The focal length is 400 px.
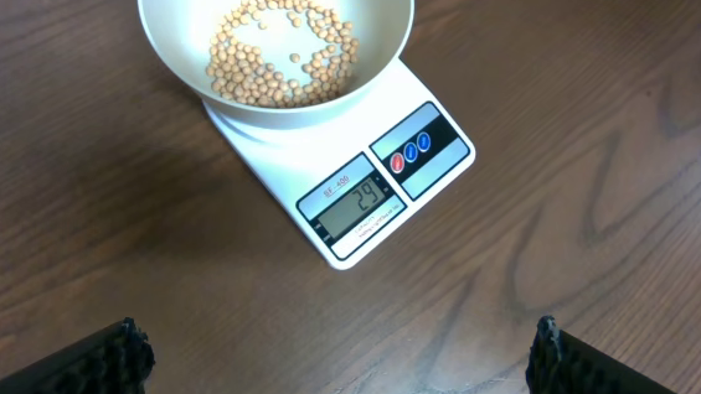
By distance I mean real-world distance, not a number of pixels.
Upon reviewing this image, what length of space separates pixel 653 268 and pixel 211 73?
0.385m

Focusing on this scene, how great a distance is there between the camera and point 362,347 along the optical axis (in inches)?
11.43

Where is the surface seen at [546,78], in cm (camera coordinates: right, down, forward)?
(18.2, -11.0, 37.8)

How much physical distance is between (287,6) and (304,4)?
0.014 m

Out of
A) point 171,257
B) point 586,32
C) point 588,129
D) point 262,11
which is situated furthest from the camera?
point 586,32

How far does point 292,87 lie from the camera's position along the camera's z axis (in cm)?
29.5

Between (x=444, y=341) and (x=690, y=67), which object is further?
(x=690, y=67)

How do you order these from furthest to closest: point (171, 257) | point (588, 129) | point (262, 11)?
point (588, 129) > point (262, 11) > point (171, 257)

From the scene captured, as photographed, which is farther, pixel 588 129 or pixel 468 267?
pixel 588 129

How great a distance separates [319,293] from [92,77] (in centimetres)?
25.5

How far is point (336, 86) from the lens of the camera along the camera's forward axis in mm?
300

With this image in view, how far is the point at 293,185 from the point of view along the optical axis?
29.8cm

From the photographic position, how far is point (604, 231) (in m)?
0.341

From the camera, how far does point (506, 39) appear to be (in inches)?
15.19

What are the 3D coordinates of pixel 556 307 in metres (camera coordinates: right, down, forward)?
(0.162, 0.088, 0.317)

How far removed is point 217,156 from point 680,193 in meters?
0.401

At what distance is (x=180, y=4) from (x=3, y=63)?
17.5cm

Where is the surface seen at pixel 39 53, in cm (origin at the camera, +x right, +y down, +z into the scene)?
(-25.7, -11.8, 32.7)

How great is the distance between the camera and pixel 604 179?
355mm

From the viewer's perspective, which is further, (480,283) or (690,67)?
(690,67)

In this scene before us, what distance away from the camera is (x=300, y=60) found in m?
0.306

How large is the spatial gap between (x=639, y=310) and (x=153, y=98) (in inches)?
16.95

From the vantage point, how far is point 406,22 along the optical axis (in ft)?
0.821
